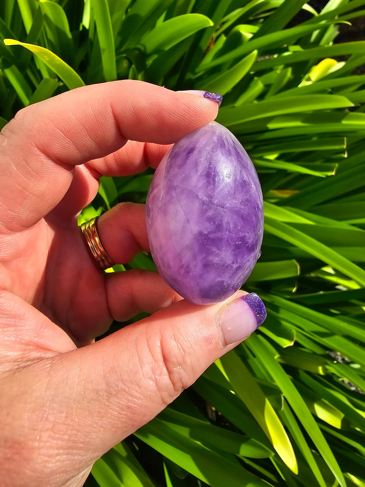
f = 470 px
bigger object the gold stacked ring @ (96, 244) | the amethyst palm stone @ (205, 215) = amethyst palm stone
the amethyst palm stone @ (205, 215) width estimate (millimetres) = 35
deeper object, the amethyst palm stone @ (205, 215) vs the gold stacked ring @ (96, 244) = gold stacked ring
